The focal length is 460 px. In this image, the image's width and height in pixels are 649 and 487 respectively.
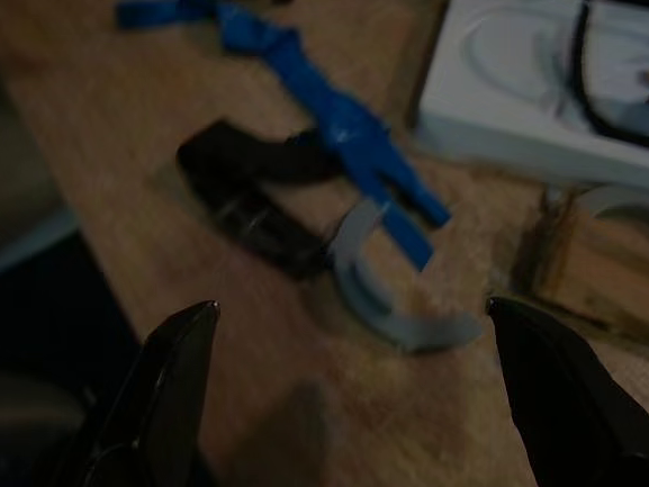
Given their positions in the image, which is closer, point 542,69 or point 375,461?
point 375,461

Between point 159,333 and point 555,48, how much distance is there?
21.7 centimetres

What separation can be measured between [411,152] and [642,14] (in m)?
0.135

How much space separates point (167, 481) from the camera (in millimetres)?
71

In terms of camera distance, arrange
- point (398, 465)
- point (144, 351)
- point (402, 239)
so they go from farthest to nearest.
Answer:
point (402, 239), point (398, 465), point (144, 351)

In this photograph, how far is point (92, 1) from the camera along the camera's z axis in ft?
0.830

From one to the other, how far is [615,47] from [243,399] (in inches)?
8.76

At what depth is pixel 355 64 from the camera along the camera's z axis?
233 mm

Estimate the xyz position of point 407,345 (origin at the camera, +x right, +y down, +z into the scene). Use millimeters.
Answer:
(29, 35, 159)

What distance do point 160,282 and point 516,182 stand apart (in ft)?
0.503

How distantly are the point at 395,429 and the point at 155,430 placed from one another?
0.099 m

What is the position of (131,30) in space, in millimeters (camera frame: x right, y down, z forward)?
(-102, -112, 241)

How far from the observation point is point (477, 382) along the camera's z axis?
0.514 ft

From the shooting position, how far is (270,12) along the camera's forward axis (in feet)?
0.827

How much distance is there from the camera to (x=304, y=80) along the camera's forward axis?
223 millimetres

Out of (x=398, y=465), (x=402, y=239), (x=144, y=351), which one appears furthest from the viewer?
(x=402, y=239)

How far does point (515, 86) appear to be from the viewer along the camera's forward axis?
0.202m

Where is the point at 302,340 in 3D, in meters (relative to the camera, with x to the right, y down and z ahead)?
(-0.008, 0.034, 0.162)

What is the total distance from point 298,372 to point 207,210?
76 mm

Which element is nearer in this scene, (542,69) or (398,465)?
(398,465)

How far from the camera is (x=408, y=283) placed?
6.83 inches

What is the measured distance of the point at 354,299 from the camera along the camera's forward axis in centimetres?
16.4
